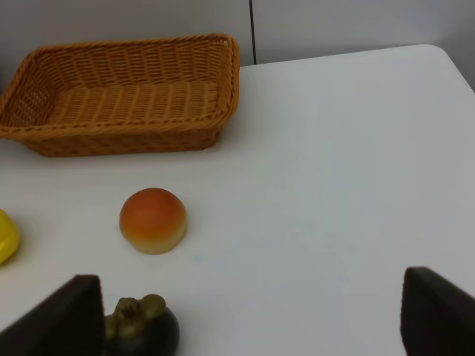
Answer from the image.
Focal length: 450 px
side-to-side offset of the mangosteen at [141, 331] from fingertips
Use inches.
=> 3.0 inches left
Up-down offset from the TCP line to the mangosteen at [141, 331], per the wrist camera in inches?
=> 6.4 inches down
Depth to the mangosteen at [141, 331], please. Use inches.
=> ~13.5 inches
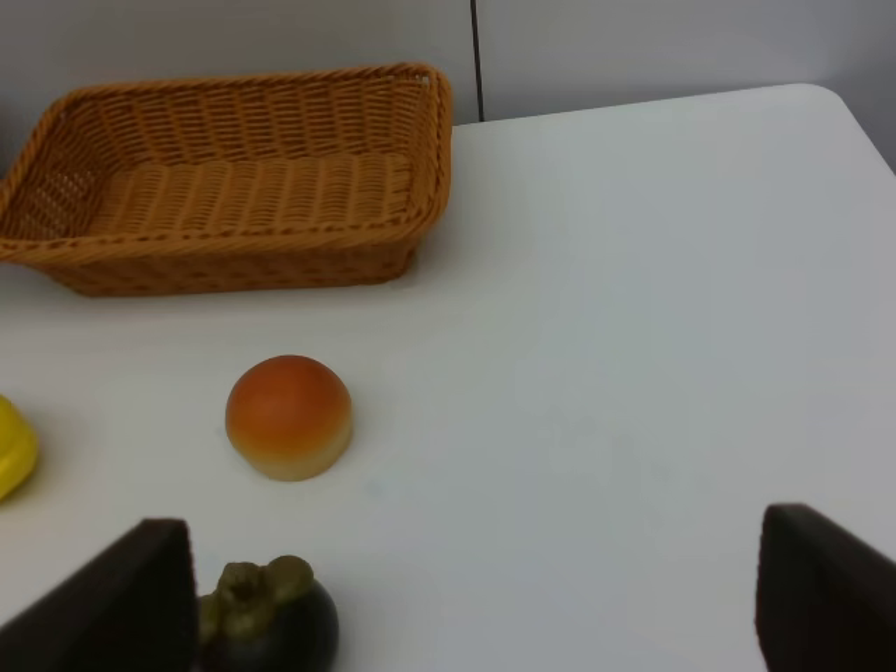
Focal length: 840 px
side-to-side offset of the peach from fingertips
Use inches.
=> 3.3 inches left
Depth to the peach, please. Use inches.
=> ~16.8 inches
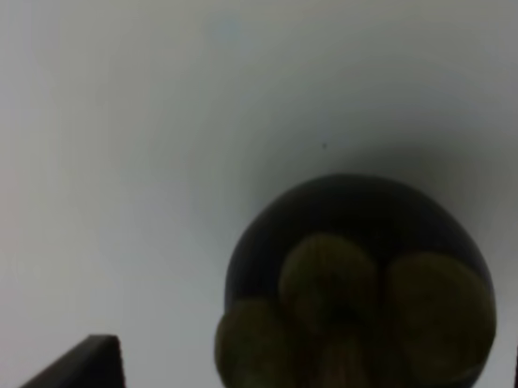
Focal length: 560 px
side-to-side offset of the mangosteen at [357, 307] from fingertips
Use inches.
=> 0.3 inches right
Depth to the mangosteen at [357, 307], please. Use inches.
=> ~5.0 inches
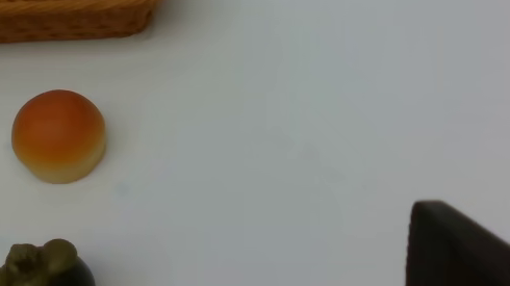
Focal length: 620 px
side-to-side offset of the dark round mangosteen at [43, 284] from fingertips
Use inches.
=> 3.0 inches left
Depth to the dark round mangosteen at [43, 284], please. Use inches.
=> ~13.6 inches
